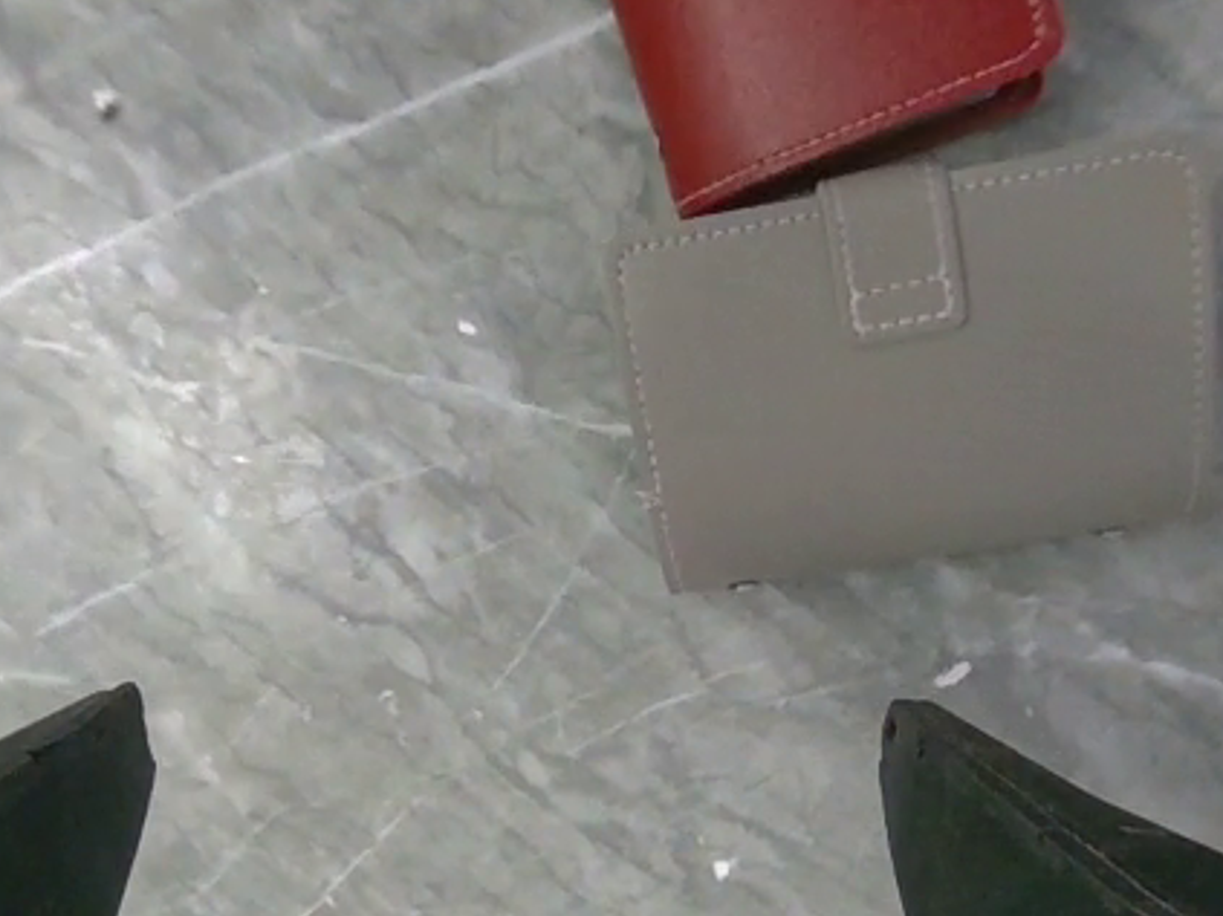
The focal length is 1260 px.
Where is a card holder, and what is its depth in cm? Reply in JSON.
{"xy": [917, 342], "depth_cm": 22.5}
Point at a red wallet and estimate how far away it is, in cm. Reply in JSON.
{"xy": [834, 4], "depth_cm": 22.3}
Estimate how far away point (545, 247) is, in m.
0.271
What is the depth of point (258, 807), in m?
0.307
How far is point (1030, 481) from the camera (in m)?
0.234
